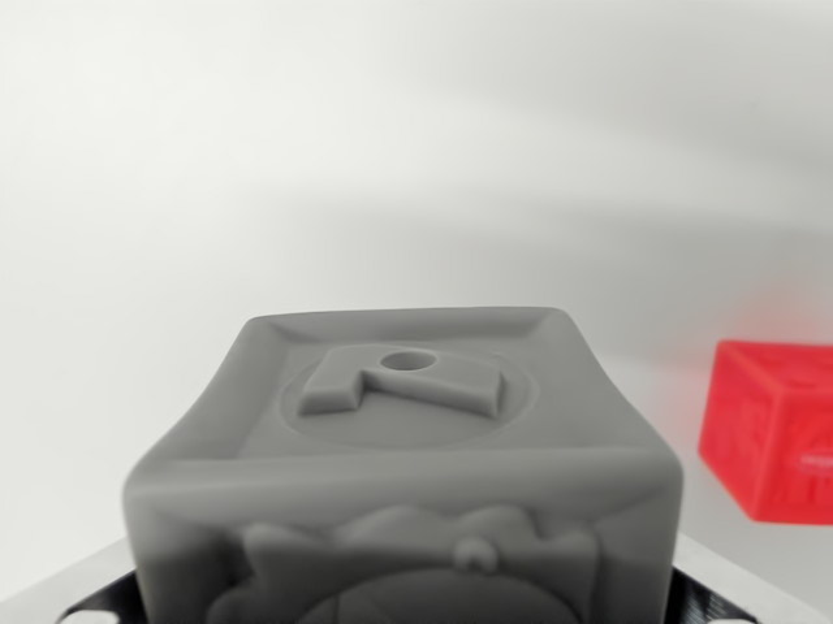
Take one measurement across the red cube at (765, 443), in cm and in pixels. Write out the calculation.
Real size ≈ 7.1 cm
Edges: (765, 343), (765, 520)
Size in pixels = 520 - 343 = 177 px
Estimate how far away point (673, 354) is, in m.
0.279
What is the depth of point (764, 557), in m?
0.306
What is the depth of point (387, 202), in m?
0.262
